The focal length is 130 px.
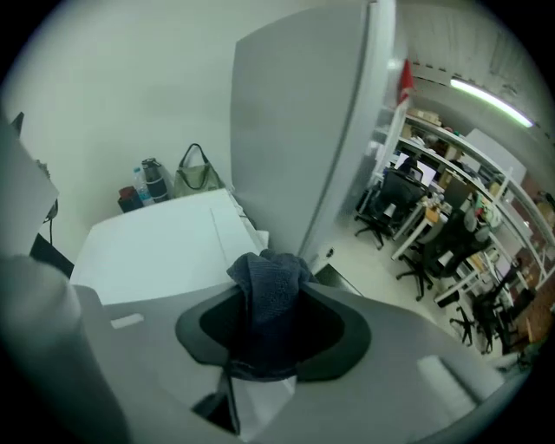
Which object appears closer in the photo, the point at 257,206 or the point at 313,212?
the point at 313,212

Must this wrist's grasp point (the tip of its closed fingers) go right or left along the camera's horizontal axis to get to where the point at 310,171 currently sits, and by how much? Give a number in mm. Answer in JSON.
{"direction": "right", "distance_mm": 94}

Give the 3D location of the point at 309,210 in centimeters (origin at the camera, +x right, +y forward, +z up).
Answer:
(9.3, 36.7, 2.5)

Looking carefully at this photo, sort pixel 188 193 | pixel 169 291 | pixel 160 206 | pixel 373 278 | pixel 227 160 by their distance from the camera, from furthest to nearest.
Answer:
1. pixel 373 278
2. pixel 227 160
3. pixel 188 193
4. pixel 160 206
5. pixel 169 291

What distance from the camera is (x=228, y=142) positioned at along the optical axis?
0.628 meters

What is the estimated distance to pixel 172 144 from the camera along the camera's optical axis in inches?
18.93

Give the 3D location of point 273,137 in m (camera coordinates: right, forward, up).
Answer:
(-0.009, 0.357, 0.246)

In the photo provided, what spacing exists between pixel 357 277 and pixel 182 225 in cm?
151.3

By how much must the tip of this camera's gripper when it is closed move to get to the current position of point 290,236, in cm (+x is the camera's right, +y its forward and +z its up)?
(5.9, 36.8, -1.1)

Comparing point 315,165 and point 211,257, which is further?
point 315,165

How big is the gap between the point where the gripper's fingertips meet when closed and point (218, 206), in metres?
0.139

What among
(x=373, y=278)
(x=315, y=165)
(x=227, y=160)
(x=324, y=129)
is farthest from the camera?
(x=373, y=278)

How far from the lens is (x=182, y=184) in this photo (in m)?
0.516

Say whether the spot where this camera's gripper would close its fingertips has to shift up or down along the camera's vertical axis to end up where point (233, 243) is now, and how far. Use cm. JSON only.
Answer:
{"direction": "up", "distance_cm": 2.5}

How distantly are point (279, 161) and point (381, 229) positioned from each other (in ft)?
6.443

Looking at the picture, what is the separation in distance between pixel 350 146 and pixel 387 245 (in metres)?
1.923

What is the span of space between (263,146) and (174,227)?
0.371 m

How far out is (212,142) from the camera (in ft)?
1.923

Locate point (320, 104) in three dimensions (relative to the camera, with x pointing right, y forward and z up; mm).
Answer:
(95, 223, 249)

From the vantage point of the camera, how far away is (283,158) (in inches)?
14.32

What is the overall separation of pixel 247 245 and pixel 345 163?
0.245m

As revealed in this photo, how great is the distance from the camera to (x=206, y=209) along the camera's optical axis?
0.610 feet

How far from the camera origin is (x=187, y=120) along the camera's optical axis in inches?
18.00

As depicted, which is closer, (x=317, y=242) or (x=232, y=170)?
(x=317, y=242)

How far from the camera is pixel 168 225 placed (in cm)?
15.1

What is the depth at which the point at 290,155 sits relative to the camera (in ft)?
1.126

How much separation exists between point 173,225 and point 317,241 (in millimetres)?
350
